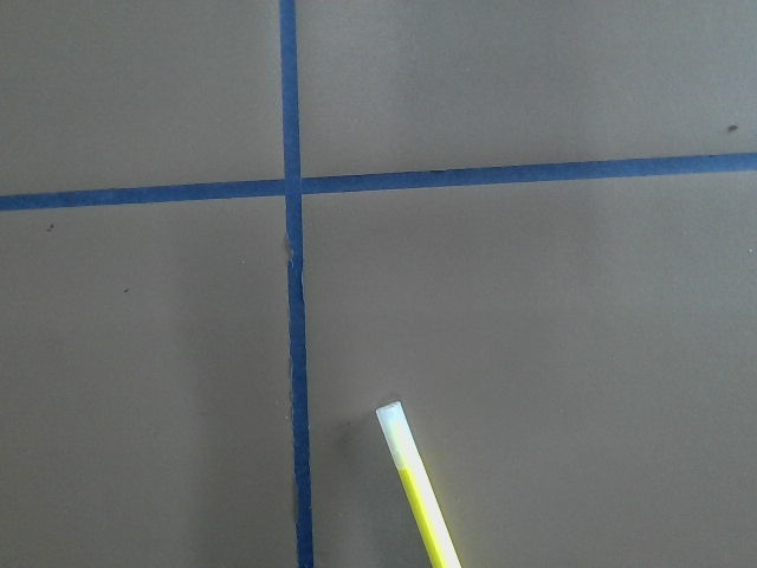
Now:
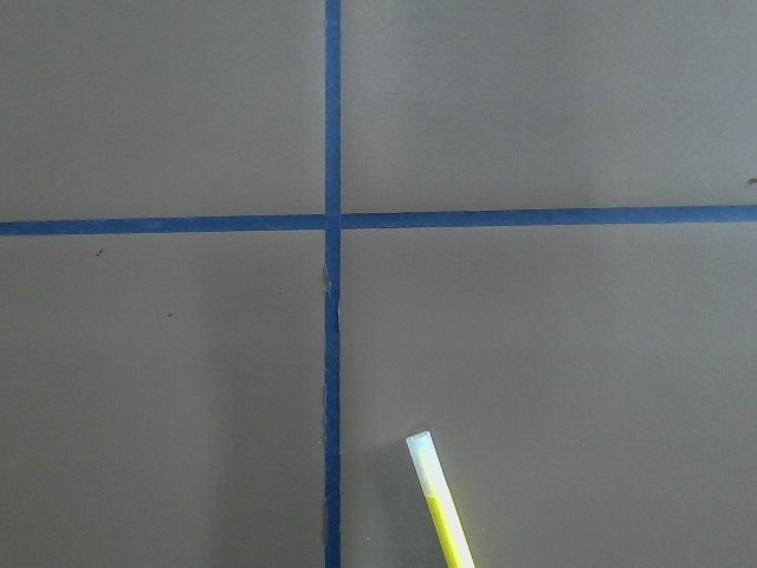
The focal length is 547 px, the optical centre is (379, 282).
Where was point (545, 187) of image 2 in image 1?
[515, 142]
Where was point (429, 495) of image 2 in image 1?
[401, 467]
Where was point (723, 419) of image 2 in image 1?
[705, 379]
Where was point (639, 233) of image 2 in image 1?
[614, 188]
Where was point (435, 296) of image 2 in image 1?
[403, 261]
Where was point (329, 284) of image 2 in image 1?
[291, 252]
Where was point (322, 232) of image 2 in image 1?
[282, 198]
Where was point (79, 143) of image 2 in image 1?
[25, 113]
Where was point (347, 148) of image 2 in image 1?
[305, 108]
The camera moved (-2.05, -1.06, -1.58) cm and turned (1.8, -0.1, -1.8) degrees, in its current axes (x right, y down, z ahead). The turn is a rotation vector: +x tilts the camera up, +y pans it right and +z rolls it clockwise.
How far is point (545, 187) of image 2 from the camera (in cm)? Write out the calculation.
Match in image 1: (515, 142)
Lens distortion: small
Without the rotation = (515, 142) rotated by (-1.8, 0.1, 1.8) degrees = (519, 164)
Shift in x = 519 - 545 = -26 px
Pixels from centre = 519 - 379 = 140 px
Depth = (focal length * move right - pixels from centre * move ahead) / shift = (547 * (-2.05) - 140 * (-1.58)) / (-26) = (-1121.35 - (-221.2)) / (-26) = -900.15 / (-26) = 34.6 cm
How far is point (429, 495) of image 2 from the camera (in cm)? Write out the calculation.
Match in image 1: (401, 467)
Lens distortion: small
Without the rotation = (401, 467) rotated by (-1.8, 0.1, 1.8) degrees = (396, 487)
Shift in x = 396 - 429 = -33 px
Pixels from centre = 396 - 379 = 17 px
Depth = (focal length * move right - pixels from centre * move ahead) / shift = (547 * (-2.05) - 17 * (-1.58)) / (-33) = (-1121.35 - (-26.86)) / (-33) = -1094.49 / (-33) = 33.2 cm
